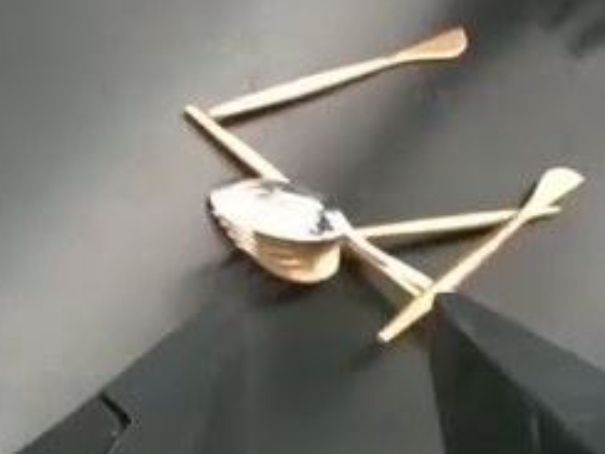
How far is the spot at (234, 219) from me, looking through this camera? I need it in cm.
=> 31.5 centimetres.
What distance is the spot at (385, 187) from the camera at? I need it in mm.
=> 380 millimetres.
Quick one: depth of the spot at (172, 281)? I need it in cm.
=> 29.5 centimetres.
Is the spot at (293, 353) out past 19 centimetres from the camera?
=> Yes.
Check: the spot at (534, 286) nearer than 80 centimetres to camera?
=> Yes.
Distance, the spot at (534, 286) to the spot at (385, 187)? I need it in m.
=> 0.085 metres.
